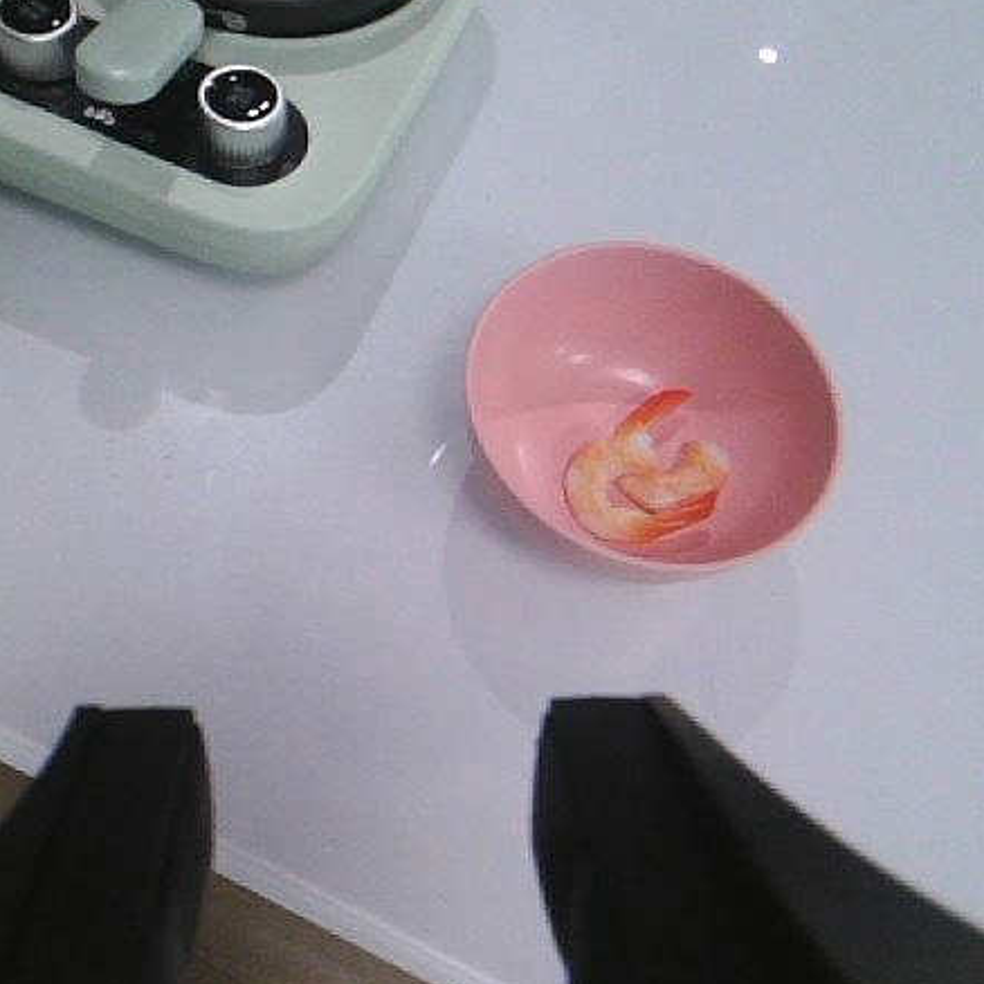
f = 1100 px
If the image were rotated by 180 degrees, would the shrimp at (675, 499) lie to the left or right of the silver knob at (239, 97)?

left

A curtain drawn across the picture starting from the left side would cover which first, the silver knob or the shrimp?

the silver knob

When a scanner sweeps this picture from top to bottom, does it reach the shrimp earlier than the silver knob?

no

